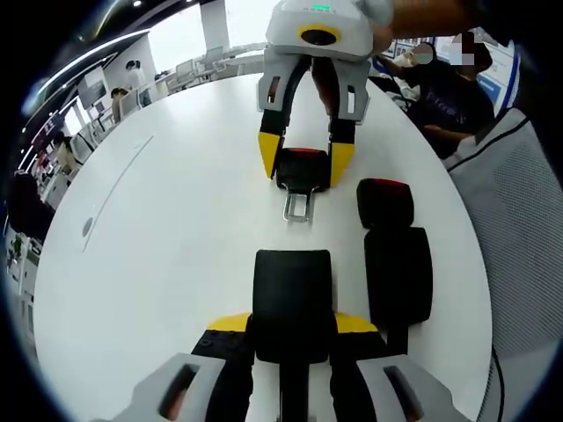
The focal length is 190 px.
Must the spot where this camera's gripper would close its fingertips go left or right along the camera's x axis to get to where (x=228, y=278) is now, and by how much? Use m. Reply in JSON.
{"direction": "left", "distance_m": 0.055}

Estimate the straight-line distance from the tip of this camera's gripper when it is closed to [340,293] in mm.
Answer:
42

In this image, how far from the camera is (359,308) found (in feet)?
0.42

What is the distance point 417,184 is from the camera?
7.70 inches

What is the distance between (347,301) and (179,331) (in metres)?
0.14

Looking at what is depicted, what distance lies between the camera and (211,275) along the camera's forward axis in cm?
14.6

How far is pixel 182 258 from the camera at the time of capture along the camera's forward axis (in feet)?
0.51

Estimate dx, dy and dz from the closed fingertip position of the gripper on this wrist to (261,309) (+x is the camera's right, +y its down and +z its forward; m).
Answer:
(-0.020, -0.008, -0.014)

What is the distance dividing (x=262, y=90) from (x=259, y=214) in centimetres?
12.3

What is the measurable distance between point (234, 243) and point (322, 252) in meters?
0.08

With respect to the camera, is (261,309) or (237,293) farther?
(237,293)

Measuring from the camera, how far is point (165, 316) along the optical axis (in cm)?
12.4

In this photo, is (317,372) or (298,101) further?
(298,101)

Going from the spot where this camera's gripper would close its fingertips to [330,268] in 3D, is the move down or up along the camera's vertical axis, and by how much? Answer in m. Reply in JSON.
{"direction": "up", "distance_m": 0.030}

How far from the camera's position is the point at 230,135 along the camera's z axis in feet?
0.83

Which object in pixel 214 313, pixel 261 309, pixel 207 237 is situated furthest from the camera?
pixel 207 237

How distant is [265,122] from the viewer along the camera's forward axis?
0.16 meters

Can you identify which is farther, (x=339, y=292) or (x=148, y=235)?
(x=148, y=235)

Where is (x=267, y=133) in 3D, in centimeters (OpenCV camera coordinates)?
(-2.2, -9.0, 16.7)

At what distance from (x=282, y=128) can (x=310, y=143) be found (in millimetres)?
82

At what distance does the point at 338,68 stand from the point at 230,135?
0.630ft

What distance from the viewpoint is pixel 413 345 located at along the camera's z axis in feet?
0.35

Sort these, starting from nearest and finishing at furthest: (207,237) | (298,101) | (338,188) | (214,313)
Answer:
(214,313) < (207,237) < (338,188) < (298,101)

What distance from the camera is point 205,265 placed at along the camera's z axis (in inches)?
5.93

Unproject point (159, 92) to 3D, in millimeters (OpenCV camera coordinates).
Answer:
(-2530, -2556, 2259)

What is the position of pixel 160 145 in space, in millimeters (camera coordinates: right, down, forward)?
(-245, -149, 268)

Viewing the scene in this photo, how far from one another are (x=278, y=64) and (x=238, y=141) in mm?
136
